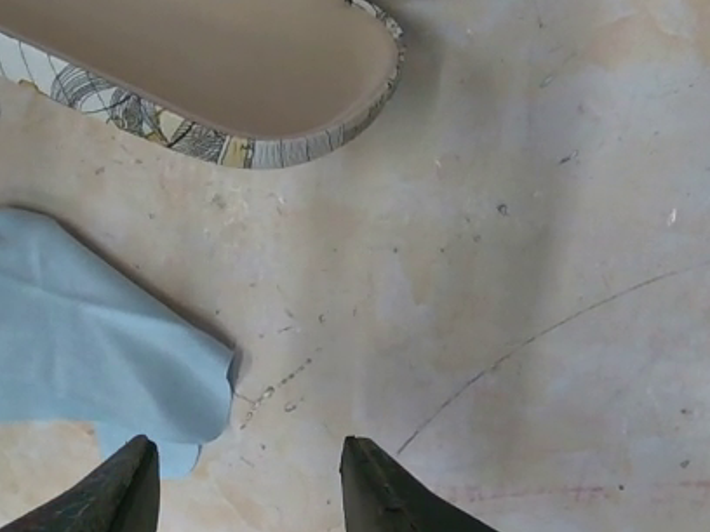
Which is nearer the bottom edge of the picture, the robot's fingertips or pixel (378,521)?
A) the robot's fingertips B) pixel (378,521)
B

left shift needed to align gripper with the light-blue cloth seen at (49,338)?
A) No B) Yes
B

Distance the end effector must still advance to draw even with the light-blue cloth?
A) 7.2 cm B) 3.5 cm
A

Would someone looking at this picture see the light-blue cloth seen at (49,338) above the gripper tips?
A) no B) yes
B

